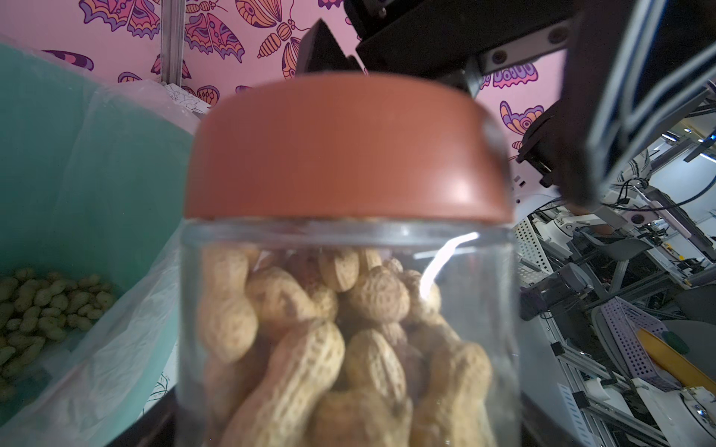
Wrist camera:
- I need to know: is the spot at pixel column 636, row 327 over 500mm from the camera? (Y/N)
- Y
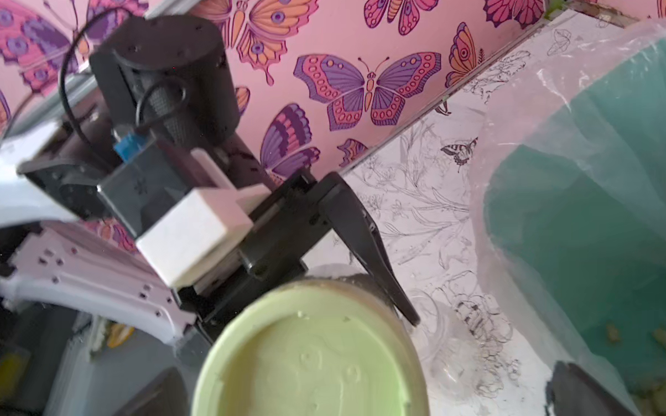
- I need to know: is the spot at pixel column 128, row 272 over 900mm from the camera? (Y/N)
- N
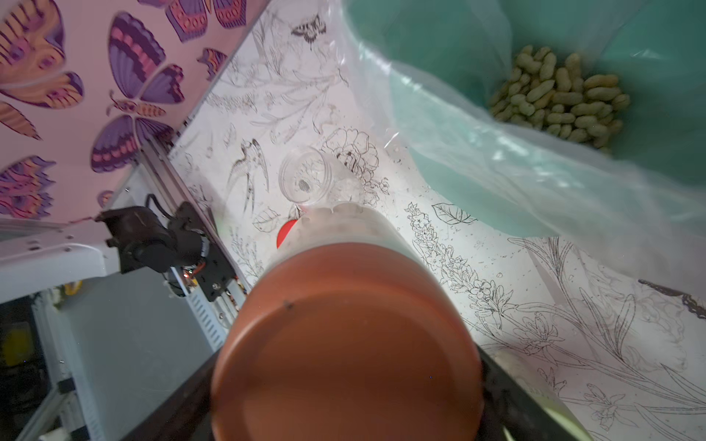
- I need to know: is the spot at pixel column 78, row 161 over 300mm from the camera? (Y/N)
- Y
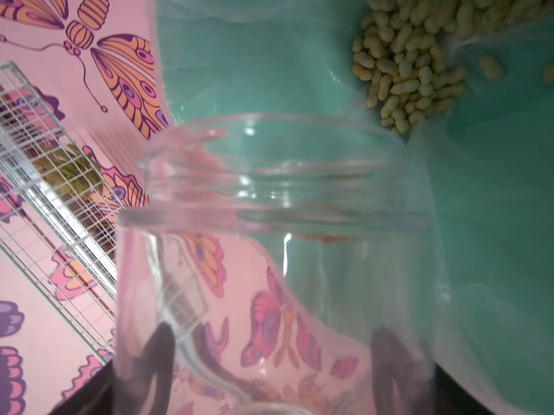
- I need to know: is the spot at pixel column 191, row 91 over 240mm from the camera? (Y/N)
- N
